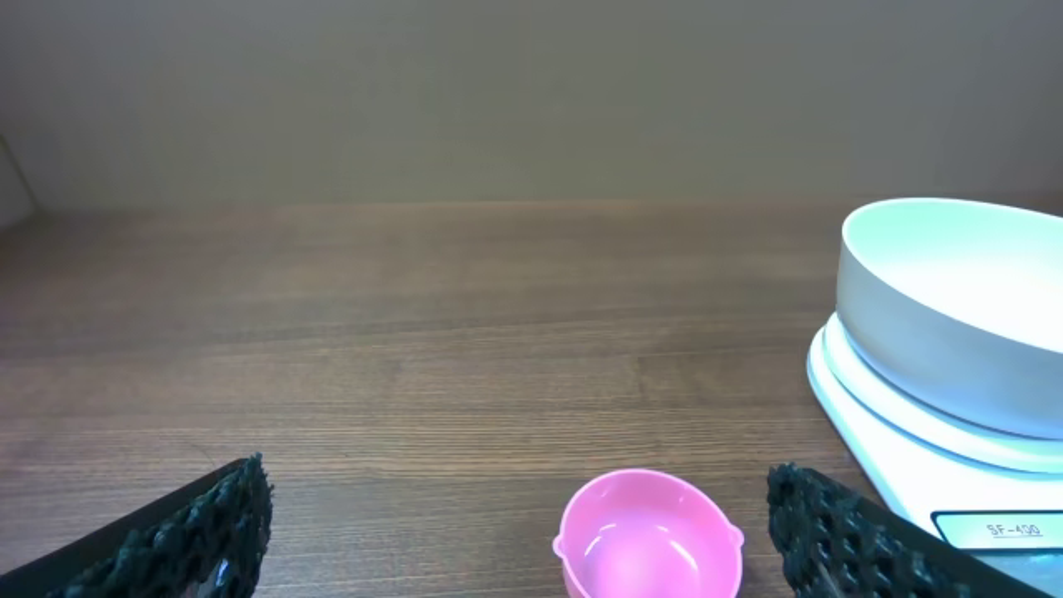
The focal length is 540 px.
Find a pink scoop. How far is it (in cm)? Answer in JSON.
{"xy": [648, 545], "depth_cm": 25.3}
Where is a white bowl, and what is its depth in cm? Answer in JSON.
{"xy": [950, 271], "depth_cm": 34.3}
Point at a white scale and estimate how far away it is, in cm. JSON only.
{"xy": [969, 479], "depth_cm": 26.2}
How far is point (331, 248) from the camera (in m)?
0.519
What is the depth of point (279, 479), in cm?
29.3
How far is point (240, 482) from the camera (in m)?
0.086
